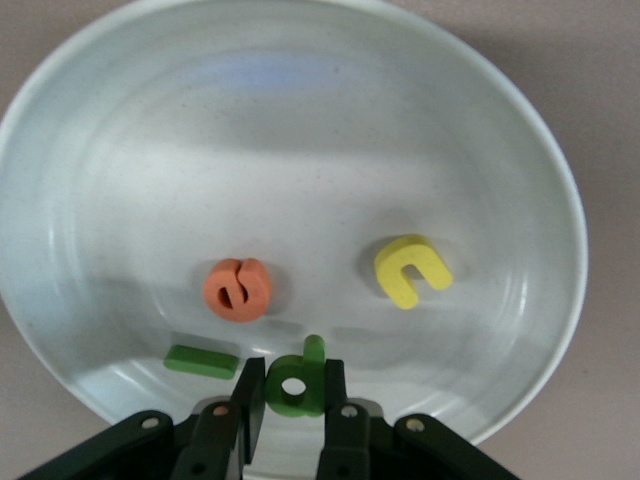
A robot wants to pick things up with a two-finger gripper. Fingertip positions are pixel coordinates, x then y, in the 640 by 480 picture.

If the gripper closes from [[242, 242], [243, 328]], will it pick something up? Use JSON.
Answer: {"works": true}

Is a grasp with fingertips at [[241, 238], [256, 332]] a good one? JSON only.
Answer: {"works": true}

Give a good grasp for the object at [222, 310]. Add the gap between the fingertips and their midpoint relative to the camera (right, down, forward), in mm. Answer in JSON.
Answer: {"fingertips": [[179, 265], [294, 309]], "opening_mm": 48, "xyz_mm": [-33, 18, 153]}

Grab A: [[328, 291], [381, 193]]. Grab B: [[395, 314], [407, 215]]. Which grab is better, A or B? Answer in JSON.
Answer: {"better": "B", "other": "misses"}

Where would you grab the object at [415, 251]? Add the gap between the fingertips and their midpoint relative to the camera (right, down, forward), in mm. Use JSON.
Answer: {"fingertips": [[359, 295], [464, 232]], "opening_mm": 46, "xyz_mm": [32, 9, 144]}

